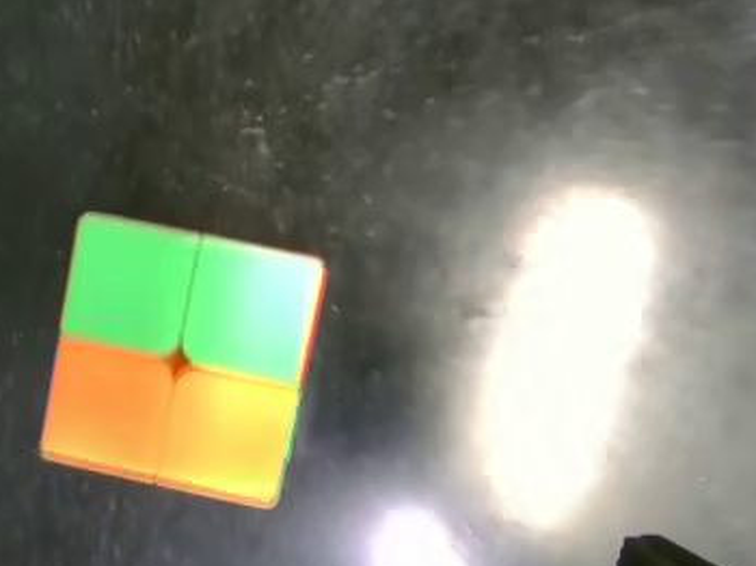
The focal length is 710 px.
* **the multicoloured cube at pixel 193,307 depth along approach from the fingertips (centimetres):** 6
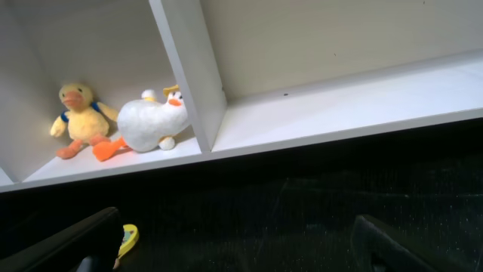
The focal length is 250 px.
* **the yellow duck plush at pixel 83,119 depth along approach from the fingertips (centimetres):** 32
